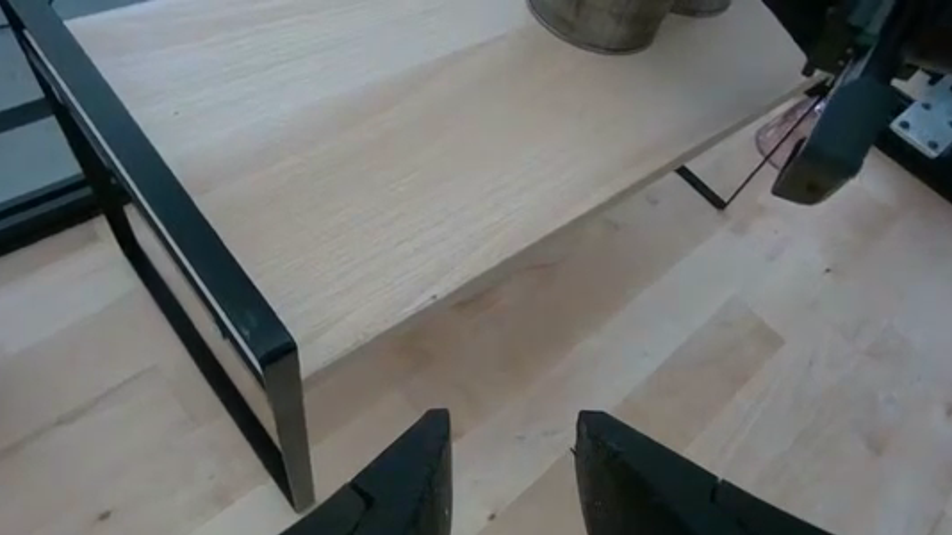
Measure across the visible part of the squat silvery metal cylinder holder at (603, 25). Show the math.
Actual span ≈ 6.2 cm
Opposite edges: (544, 26), (658, 26)
Span in pixels = 658 − 544 = 114 px
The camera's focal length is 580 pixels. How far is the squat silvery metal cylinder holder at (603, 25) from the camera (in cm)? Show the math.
Distance = focal length × actual span / span in pixels = 580 × 6.2 / 114 = 31.5 cm
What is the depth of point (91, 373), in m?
0.320
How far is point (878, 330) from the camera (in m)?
0.443
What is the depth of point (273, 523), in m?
0.300
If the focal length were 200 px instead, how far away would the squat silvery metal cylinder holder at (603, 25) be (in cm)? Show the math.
Distance = focal length × actual span / span in pixels = 200 × 6.2 / 114 = 10.9 cm
